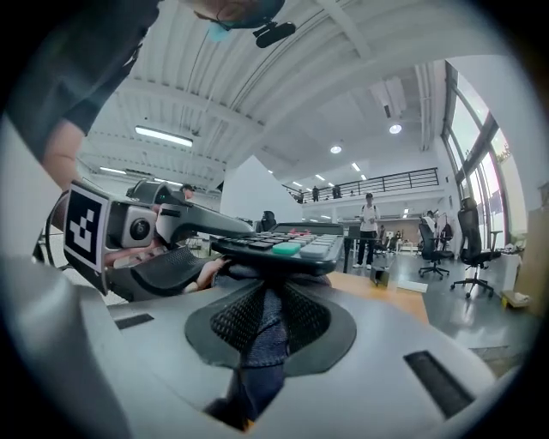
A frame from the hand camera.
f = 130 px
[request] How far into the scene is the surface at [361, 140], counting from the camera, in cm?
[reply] ~505.0 cm
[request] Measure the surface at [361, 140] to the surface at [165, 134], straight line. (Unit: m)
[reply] ~7.359 m
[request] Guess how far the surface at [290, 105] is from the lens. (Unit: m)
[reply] ~1.474 m
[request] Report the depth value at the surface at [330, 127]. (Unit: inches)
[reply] ~185.6 in
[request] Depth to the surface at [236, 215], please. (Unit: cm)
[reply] ~355.3 cm
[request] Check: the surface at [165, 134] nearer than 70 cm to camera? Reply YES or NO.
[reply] NO
